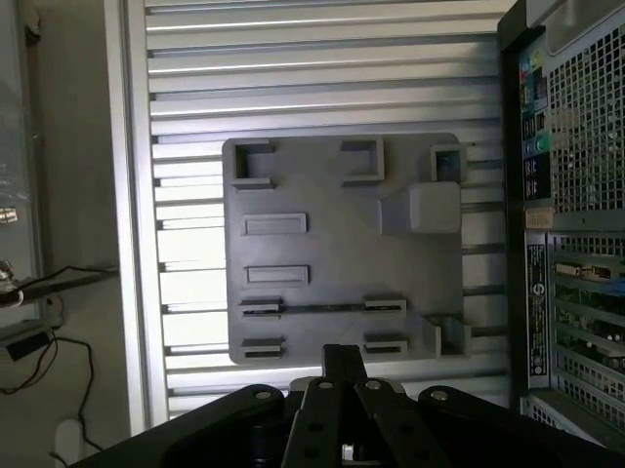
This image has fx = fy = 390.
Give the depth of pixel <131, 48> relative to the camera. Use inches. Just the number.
14.1
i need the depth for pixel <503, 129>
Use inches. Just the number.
13.5
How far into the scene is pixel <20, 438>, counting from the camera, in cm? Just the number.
126.9
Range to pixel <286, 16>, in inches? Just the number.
14.1
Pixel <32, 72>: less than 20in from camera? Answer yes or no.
no
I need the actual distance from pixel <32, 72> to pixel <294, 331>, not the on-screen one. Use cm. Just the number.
140.6
